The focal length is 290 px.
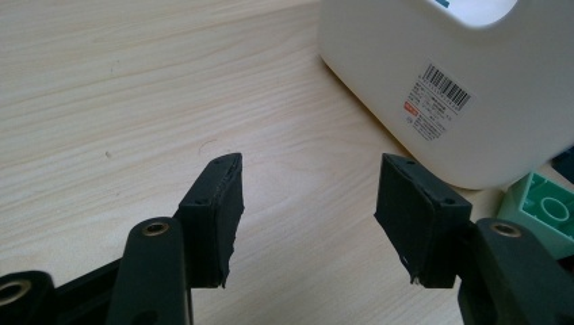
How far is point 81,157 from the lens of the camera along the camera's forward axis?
0.557 ft

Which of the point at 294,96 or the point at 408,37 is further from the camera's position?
the point at 294,96

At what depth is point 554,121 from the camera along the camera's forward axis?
0.378ft

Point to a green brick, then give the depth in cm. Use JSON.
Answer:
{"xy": [542, 210], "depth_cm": 14.8}

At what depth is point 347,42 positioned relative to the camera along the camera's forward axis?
0.185 metres

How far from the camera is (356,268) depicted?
0.145m

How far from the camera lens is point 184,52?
23.0 centimetres

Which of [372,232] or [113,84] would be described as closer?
[372,232]

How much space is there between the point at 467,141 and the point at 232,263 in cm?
12.8

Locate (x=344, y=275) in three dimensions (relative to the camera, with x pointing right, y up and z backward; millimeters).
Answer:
(28, -55, -143)

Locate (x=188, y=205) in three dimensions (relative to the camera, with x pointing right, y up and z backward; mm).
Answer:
(-24, -10, -71)

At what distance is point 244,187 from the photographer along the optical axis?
167 millimetres

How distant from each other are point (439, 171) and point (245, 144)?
11.4 centimetres

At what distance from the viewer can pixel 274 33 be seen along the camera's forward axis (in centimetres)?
25.3

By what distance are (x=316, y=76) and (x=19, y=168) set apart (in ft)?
0.640

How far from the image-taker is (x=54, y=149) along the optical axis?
0.171 m

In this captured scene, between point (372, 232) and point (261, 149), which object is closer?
point (372, 232)

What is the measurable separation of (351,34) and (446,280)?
0.491 ft
